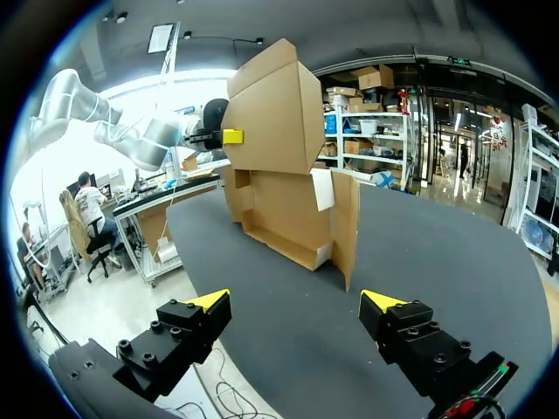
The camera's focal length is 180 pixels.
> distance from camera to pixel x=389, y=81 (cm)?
I'd say 183.6 cm.
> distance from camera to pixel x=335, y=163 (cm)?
I'd say 322.0 cm.
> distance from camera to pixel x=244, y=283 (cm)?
I'd say 24.5 cm.
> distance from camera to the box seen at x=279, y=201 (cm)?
I'd say 33.0 cm.
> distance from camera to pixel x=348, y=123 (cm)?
I'd say 273.3 cm.
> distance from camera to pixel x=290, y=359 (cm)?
I'd say 14.2 cm.
